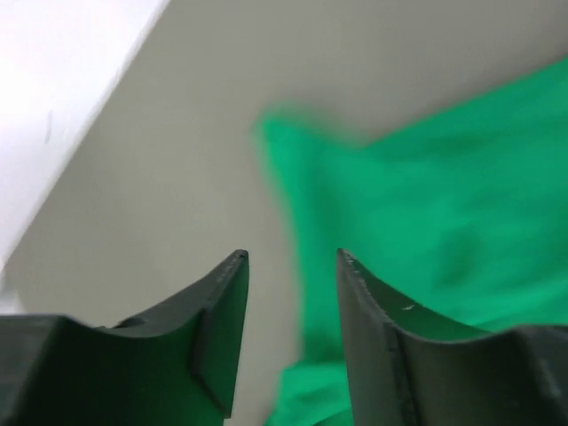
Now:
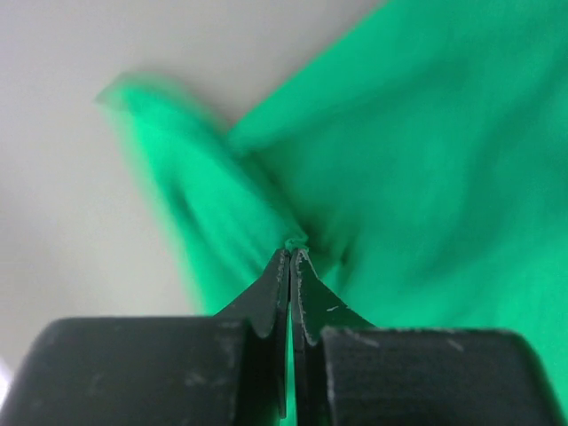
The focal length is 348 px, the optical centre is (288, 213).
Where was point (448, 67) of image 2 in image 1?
[535, 138]
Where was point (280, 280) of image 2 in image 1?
on the gripper
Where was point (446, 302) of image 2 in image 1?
[518, 305]
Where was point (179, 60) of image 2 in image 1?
[328, 109]
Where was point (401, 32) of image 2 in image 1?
[506, 113]
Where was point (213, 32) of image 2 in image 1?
[361, 94]
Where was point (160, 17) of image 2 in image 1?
[320, 79]
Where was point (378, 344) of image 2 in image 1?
on the gripper
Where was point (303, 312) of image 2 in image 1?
on the gripper
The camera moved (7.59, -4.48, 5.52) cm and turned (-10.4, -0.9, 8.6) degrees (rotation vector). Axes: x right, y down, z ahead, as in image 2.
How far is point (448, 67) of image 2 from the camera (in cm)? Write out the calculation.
In image 1: (535, 138)
Lens distortion: small
Without the rotation = (535, 138) rotated by (10.4, 0.9, -8.6) degrees = (541, 27)
Shift in x = 541 - 448 = 93 px
Pixels from centre = 541 - 288 = 253 px
Depth = (focal length * move right - pixels from centre * move ahead) / shift = (348 * 7.59 - 253 * 5.52) / 93 = (2641.32 - 1396.56) / 93 = 1244.76 / 93 = 13.4 cm
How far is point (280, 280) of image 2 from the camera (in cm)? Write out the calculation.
In image 1: it moves with the camera, so can't triangulate
Depth by eye ~ 10.6 cm
